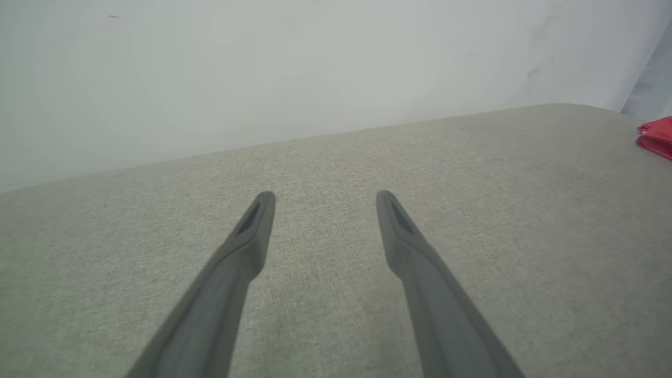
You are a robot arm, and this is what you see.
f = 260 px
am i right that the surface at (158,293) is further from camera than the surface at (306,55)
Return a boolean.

False

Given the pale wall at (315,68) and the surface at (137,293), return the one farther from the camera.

I'd go with the pale wall at (315,68).

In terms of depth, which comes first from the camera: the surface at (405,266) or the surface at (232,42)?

It looks like the surface at (405,266) is nearer.

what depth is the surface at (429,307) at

Its depth is about 6.1 centimeters.

